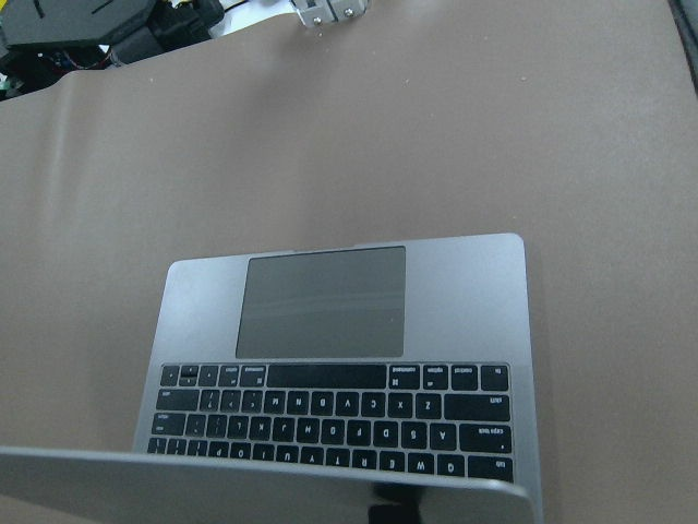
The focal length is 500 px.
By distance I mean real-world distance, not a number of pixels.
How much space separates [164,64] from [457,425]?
0.505 m

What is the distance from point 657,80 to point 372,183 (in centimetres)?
22.5

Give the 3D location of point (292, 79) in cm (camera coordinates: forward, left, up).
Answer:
(50.0, 5.7, 18.0)

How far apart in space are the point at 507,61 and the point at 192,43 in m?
0.424

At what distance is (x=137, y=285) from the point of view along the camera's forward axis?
18.61 inches

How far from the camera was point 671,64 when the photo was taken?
371mm

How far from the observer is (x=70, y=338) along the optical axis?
47.8cm

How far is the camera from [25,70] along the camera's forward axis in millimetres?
719

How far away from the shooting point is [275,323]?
0.396m

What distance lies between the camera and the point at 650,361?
307 mm

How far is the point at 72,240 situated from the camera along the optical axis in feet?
1.726

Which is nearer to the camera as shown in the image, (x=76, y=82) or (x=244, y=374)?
(x=244, y=374)

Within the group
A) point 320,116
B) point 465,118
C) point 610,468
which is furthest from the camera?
point 320,116

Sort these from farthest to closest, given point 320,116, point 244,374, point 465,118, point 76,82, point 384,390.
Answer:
1. point 76,82
2. point 320,116
3. point 465,118
4. point 244,374
5. point 384,390

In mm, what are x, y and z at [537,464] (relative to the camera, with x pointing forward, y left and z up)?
(300, -111, -122)

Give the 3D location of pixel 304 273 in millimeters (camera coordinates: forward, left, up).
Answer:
(404, 37, -10)

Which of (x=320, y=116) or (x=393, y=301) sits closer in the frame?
(x=393, y=301)

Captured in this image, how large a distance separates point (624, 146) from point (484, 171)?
0.098 m

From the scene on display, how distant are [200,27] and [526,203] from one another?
51.3cm

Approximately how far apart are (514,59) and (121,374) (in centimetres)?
43.1

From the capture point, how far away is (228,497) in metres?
0.179

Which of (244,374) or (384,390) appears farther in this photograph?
(244,374)

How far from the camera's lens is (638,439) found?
295 millimetres
